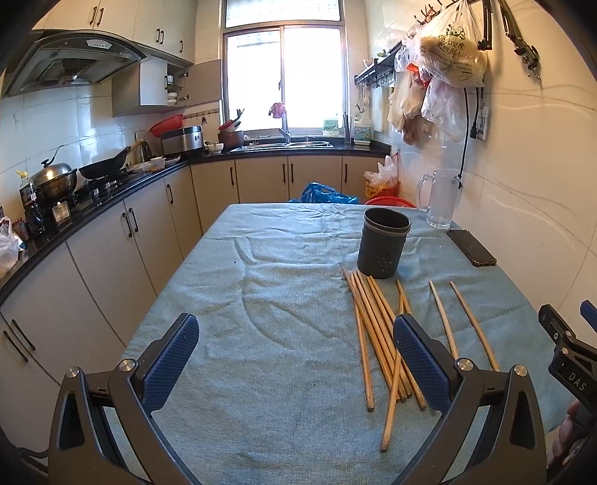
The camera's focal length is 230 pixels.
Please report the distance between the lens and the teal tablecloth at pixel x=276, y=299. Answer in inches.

13.3 inches

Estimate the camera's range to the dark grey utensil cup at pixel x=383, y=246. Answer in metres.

0.346 metres

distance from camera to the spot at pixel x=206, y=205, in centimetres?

164.7 centimetres

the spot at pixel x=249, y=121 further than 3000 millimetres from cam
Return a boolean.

false

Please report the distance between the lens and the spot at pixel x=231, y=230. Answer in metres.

0.544 metres

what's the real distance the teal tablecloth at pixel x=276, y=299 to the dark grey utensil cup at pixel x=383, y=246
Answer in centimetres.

18.5 centimetres

